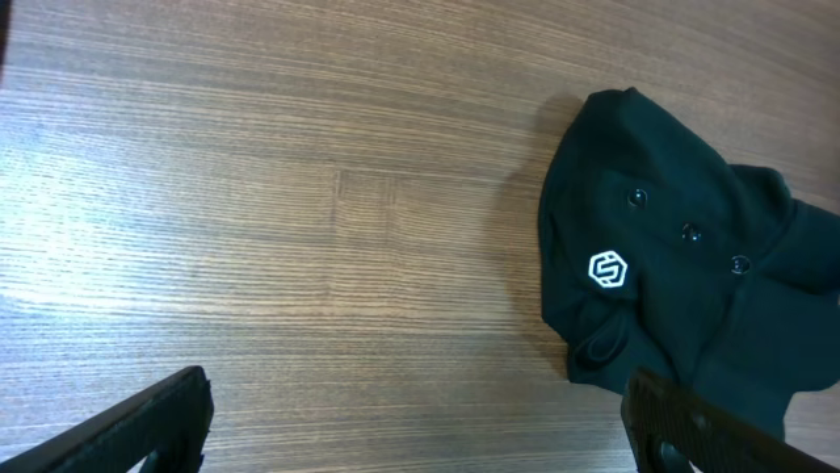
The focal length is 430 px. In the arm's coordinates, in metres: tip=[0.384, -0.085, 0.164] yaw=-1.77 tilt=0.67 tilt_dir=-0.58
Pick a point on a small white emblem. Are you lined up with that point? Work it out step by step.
Small white emblem: pixel (608, 267)
Where the gripper would land if lowered straight down: (336, 335)
Gap right in the picture ~ 0.165 m
Gap up in the picture ~ 0.045 m
Picture right, in the arm's axes = (cos(yaw), sin(yaw)) = (cos(-1.77), sin(-1.77)) = (-0.198, -0.980)
Picture up, in the arm's axes = (-sin(yaw), cos(yaw)) = (0.980, -0.198)
Move = gap right * picture right + gap up * picture up = 0.165 * (-0.198, -0.980) + 0.045 * (0.980, -0.198) = (0.011, -0.171) m
Target = tip + move = (0.384, -0.085) + (0.011, -0.171) = (0.395, -0.256) m
Distance to move = sqrt(0.011**2 + (-0.171)**2) = 0.171 m
Lined up (within 0.02 m)? 0.171 >= 0.02, so no
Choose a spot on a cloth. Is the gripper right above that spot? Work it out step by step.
Cloth: pixel (692, 258)
Where the gripper would land if lowered straight down: (336, 335)
Gap right in the picture ~ 0.220 m
Gap up in the picture ~ 0.052 m
Picture right, in the arm's axes = (cos(yaw), sin(yaw)) = (cos(-1.77), sin(-1.77)) = (-0.198, -0.980)
Picture up, in the arm's axes = (-sin(yaw), cos(yaw)) = (0.980, -0.198)
Move = gap right * picture right + gap up * picture up = 0.220 * (-0.198, -0.980) + 0.052 * (0.980, -0.198) = (0.007, -0.226) m
Target = tip + move = (0.384, -0.085) + (0.007, -0.226) = (0.391, -0.311) m
Distance to move = sqrt(0.007**2 + (-0.226)**2) = 0.226 m
Lined up (within 0.02 m)? 0.226 >= 0.02, so no
